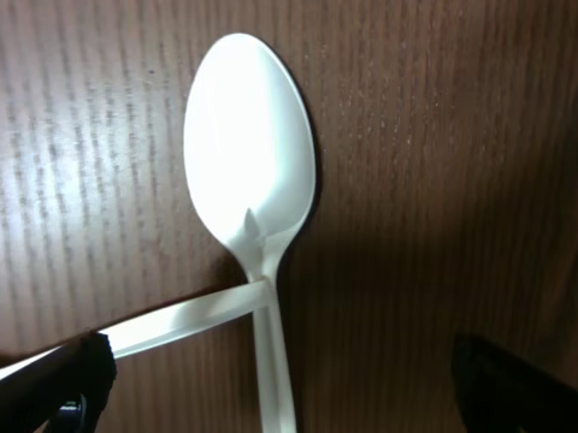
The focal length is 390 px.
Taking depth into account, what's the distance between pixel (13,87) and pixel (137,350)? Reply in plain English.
Roughly 9.2 cm.

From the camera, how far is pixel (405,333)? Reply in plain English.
I'd estimate 13.1 cm.

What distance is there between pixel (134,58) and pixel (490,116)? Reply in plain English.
Close to 10.2 cm.

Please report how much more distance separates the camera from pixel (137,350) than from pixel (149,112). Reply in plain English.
by 2.1 cm

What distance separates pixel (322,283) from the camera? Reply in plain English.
Maybe 12.7 cm.

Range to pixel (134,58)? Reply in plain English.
About 10.8 cm.

